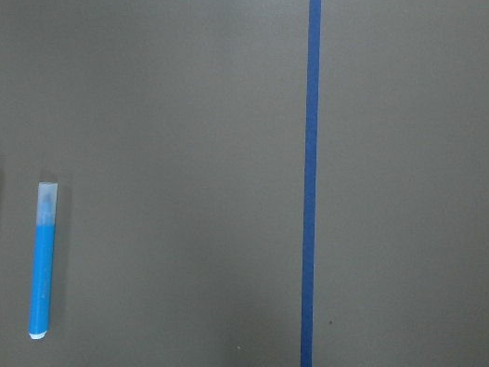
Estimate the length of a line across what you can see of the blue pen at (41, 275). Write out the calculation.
Actual size ≈ 13.3 cm
Endpoints: (38, 338), (47, 182)
Apparent size = √((47 − 38)² + (338 − 182)²) = 156 px
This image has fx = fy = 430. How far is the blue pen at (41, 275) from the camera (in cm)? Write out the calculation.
Depth = focal length × actual size ÷ apparent size = 430 × 13.3 ÷ 156 = 36.7 cm
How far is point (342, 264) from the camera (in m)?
0.375
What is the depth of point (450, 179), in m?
0.375
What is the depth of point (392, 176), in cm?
37.4
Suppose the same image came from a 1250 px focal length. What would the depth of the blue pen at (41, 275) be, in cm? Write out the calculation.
Depth = focal length × actual size ÷ apparent size = 1250 × 13.3 ÷ 156 = 106.6 cm
